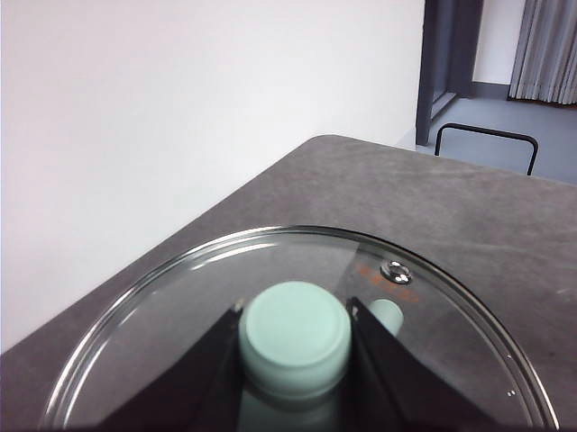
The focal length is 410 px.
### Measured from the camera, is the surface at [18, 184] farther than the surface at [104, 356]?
yes

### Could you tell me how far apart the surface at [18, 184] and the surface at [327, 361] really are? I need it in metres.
0.476

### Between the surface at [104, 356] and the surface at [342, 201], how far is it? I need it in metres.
0.571

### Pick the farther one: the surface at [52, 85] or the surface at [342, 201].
surface at [342, 201]

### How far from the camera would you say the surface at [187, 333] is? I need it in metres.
0.160

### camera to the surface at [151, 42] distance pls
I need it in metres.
0.530

